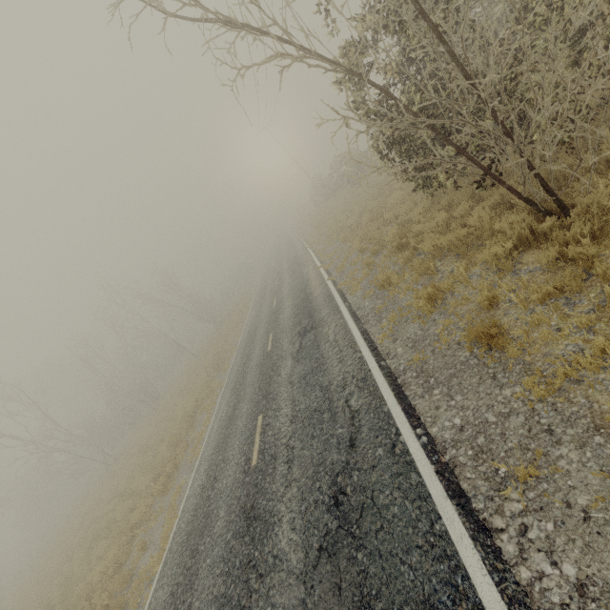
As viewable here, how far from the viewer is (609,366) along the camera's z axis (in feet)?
10.6

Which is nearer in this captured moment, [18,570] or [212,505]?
[212,505]

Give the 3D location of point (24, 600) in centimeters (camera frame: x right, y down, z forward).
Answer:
(-1487, 1568, 1616)

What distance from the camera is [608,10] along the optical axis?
5488mm

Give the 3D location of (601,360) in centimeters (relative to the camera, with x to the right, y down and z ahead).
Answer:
(319, 60, 328)

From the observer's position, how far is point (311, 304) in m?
12.7

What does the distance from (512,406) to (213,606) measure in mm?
5545

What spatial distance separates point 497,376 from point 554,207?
3378 millimetres

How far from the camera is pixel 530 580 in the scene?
259cm

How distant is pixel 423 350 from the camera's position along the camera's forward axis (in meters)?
5.61

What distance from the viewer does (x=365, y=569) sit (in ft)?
11.6

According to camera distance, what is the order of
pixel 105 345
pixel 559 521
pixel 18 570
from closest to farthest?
1. pixel 559 521
2. pixel 18 570
3. pixel 105 345

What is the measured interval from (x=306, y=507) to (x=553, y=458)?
3.50 metres

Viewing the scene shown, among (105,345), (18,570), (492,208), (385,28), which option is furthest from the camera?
(105,345)

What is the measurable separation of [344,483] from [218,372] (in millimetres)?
15897

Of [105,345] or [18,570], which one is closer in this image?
[18,570]

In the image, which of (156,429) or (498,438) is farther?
(156,429)

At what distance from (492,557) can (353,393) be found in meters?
3.44

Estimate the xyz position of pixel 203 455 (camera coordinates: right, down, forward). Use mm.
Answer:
(-3492, 5164, 10492)

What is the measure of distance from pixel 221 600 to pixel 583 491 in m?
5.36

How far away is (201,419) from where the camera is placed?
14.6 metres
